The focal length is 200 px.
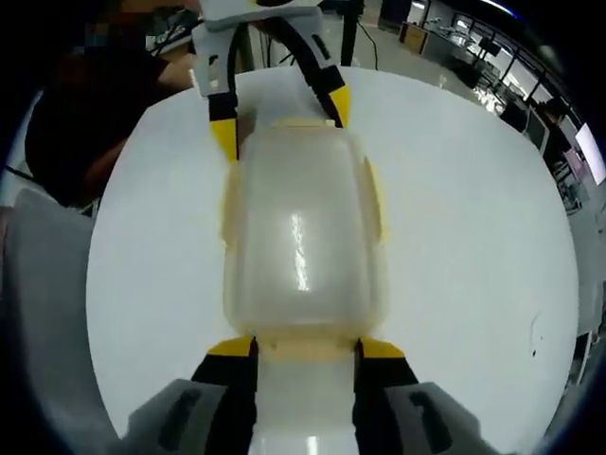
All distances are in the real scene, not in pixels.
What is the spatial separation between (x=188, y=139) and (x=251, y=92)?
10.6cm

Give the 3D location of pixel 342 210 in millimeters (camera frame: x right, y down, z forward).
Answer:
(26, -22, 137)

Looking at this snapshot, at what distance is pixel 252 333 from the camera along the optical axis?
11.4 centimetres

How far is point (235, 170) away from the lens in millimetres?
152

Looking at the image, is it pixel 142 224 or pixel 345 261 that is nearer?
pixel 345 261

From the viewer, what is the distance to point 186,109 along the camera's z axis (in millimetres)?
200

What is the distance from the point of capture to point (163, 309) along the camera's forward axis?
4.92 inches

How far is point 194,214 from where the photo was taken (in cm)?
14.9

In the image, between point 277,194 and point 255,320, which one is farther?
point 277,194

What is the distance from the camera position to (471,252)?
14.0 centimetres

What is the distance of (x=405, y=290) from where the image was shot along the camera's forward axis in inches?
5.17

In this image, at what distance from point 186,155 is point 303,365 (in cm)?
21.9

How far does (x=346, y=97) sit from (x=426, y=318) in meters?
0.197

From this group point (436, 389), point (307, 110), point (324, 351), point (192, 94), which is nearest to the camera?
point (436, 389)

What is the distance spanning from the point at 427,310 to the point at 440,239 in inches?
2.44

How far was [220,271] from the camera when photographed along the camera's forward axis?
135 millimetres

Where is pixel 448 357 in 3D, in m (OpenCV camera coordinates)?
(0.120, 0.096, 0.113)
